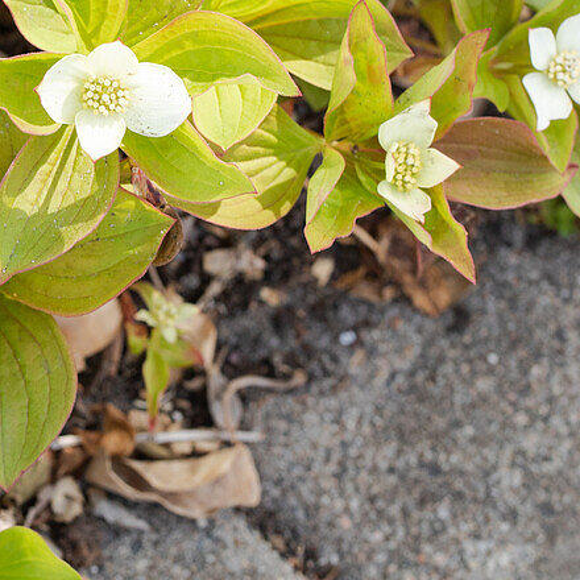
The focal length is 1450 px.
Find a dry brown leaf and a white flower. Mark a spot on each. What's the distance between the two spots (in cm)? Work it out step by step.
Dry brown leaf: at (182, 480), depth ≈ 32.9 cm
White flower: at (114, 98), depth ≈ 24.4 cm
Offset across the image ≈ 8.1 cm
Depth offset = 32.9 − 24.4 = 8.5 cm
Total distance = √(offset across the image² + depth offset²) = √(8.1² + 8.5²) = 11.7 cm
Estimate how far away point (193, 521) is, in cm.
33.4
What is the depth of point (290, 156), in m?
0.278
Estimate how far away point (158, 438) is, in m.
0.335
